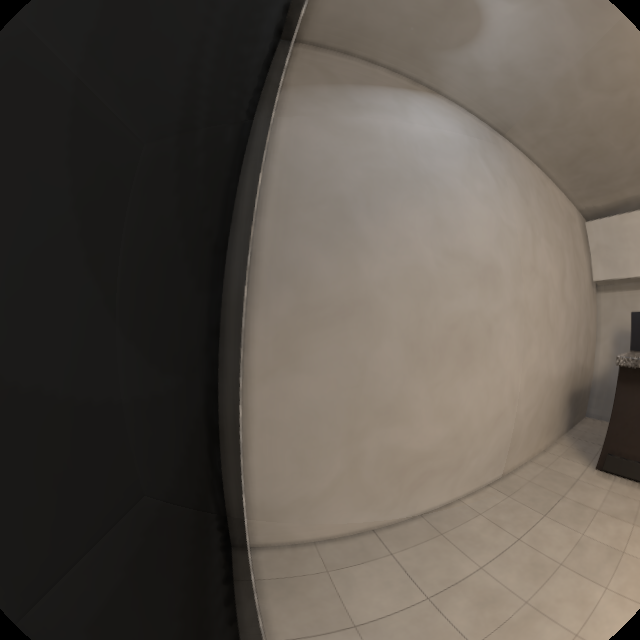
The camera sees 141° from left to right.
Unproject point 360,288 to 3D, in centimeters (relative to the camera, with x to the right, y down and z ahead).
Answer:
(15.0, -11.7, 94.9)

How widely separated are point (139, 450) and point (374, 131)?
135.3 cm

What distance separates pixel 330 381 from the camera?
915 mm

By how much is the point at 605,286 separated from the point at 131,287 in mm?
4122

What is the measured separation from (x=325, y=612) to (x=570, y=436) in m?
2.80

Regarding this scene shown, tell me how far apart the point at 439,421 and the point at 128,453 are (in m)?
1.24

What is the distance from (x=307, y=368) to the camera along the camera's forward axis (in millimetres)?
891

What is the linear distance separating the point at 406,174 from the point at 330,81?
2.119 feet

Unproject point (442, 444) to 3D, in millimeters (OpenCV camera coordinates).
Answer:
(605, 615, 1084)

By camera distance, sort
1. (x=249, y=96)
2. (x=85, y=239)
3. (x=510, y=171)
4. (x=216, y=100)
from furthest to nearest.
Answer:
1. (x=510, y=171)
2. (x=249, y=96)
3. (x=216, y=100)
4. (x=85, y=239)

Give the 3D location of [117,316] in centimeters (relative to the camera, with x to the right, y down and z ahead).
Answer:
(-12.0, -0.2, 12.2)

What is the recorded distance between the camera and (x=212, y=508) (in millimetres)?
461

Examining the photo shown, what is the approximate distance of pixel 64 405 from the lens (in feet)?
0.22

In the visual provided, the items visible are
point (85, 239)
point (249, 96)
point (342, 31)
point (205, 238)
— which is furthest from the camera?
point (342, 31)

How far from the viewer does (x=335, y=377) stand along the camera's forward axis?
3.020 ft

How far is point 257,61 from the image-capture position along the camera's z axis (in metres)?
0.43

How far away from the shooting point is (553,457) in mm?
1333

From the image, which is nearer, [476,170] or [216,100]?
[216,100]

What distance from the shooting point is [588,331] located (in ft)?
5.96

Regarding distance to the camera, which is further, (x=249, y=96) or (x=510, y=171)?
(x=510, y=171)

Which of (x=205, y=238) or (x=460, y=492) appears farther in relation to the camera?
(x=460, y=492)

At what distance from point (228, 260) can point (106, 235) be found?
0.76 m

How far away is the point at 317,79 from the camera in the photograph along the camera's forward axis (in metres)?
0.90
